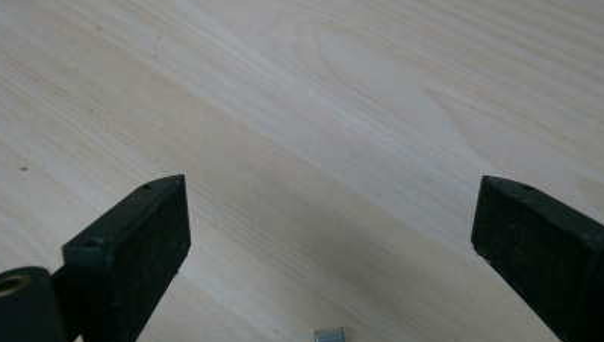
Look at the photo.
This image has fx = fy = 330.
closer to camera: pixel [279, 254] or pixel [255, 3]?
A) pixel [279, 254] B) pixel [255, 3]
A

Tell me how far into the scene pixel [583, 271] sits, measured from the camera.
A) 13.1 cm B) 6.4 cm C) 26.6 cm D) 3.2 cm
B

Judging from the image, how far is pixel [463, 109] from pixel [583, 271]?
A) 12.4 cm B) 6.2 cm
A

